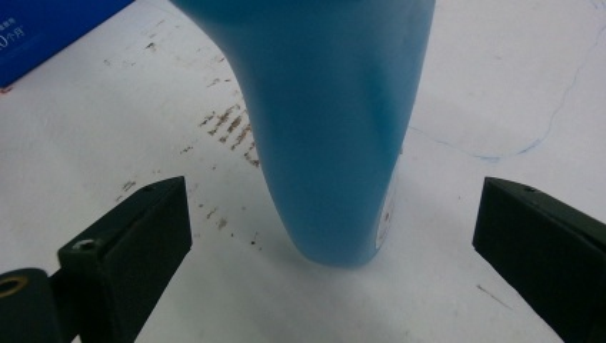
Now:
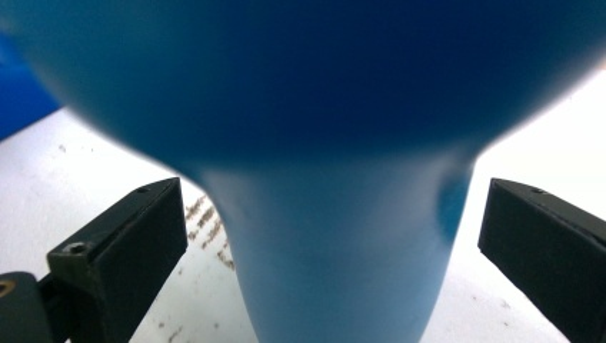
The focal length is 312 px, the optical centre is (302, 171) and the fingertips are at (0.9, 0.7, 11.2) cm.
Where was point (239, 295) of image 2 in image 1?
[264, 184]
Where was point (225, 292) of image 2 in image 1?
[250, 183]
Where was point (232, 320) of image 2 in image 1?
[256, 204]
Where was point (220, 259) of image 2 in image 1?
[246, 158]
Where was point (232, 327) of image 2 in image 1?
[255, 209]
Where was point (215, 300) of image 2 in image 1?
[242, 188]
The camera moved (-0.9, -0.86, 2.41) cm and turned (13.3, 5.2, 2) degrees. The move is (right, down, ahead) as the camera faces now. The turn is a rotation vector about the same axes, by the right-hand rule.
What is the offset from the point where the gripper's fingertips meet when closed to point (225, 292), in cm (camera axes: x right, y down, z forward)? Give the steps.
Match in image 1: (250, 183)
Lens distortion: small
Corrected for the turn = (250, 183) rotated by (-13.3, -5.2, -2) degrees = (219, 261)
Disparity in y = 261 - 292 = -31 px
Pixels from centre = 261 - 171 = 90 px
Depth = (focal length * move down - pixels from centre * move ahead) / disparity = (312 * (-0.86) - 90 * 2.41) / (-31) = (-268.32 - 216.9) / (-31) = -485.22 / (-31) = 15.7 cm
Right of the camera = (x - centre x) * depth / focal length = (225 - 302) * 15.7 / 312 = -3.9 cm
Down from the camera = (y - centre y) * depth / focal length = (292 - 171) * 15.7 / 312 = 6.1 cm
Offset = (right, down, depth) - fingertips = (-3.9, 6.1, 15.7) - (0.9, 0.7, 11.2) = (-4.8, 5.4, 4.5) cm
Between the fingers? no
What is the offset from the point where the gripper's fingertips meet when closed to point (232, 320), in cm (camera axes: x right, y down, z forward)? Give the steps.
Match in image 1: (256, 204)
Lens distortion: small
Corrected for the turn = (256, 204) rotated by (-13.3, -5.2, -2) degrees = (226, 284)
Disparity in y = 284 - 320 = -36 px
Pixels from centre = 284 - 171 = 113 px
Depth = (focal length * move down - pixels from centre * move ahead) / disparity = (312 * (-0.86) - 113 * 2.41) / (-36) = (-268.32 - 272.33) / (-36) = -540.65 / (-36) = 15.0 cm
Right of the camera = (x - centre x) * depth / focal length = (232 - 302) * 15.0 / 312 = -3.4 cm
Down from the camera = (y - centre y) * depth / focal length = (320 - 171) * 15.0 / 312 = 7.2 cm
Offset = (right, down, depth) - fingertips = (-3.4, 7.2, 15.0) - (0.9, 0.7, 11.2) = (-4.3, 6.5, 3.8) cm
Between the fingers? no
